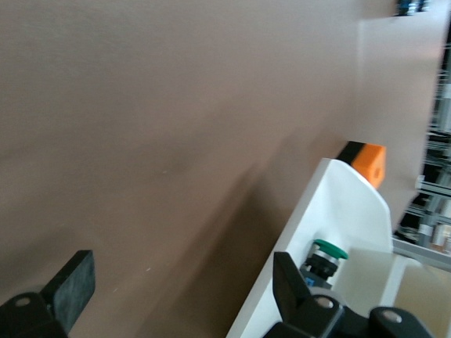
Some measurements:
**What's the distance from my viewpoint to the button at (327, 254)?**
about 351 millimetres

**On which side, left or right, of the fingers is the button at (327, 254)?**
right

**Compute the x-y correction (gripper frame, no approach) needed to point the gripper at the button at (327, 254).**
right: 155 millimetres / down: 71 millimetres

